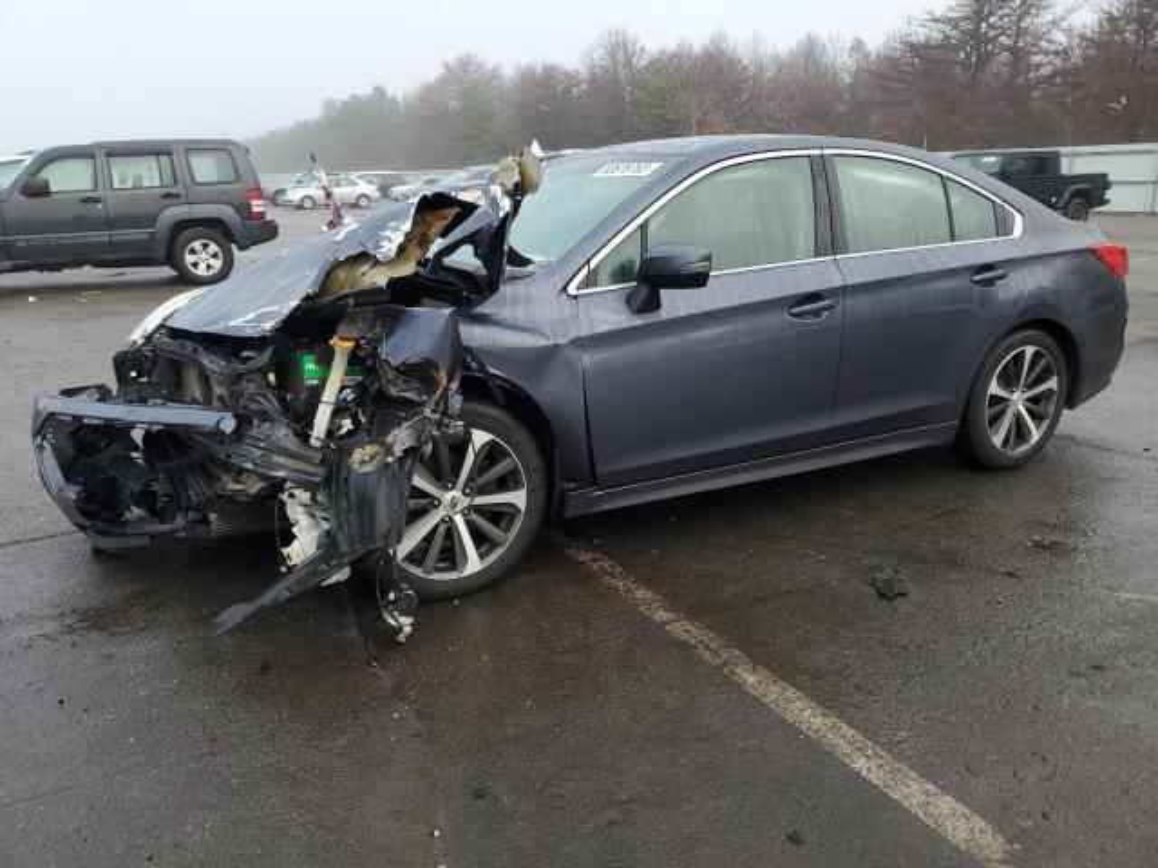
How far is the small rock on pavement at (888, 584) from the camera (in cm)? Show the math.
Endpoints: (869, 584), (908, 584)
Real size ≈ 15.7 cm
Size in the image = 908 − 869 = 39 px
Focal length ≈ 930 px
Distance = focal length × real size ÷ size in the image = 930 × 15.7 ÷ 39 = 374.4 cm
